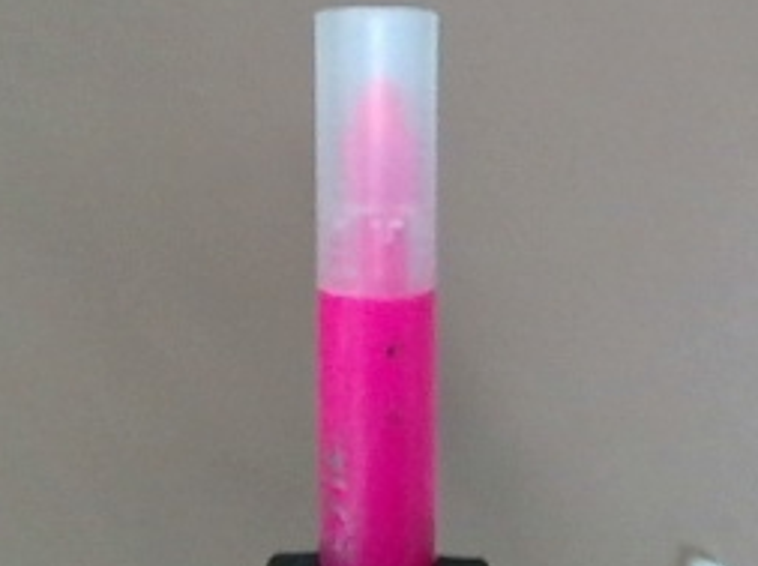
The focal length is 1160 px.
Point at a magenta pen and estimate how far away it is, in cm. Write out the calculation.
Position in the image: (376, 100)
Endpoints: (319, 465), (435, 465)
Span in pixels = 435 - 319 = 116 px
True span ≈ 1.4 cm
Distance from the camera = focal length * true span / span in pixels = 1160 * 1.4 / 116 = 14.0 cm
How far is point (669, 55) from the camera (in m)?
0.43
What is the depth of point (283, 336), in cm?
44.6
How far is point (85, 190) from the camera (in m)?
0.43
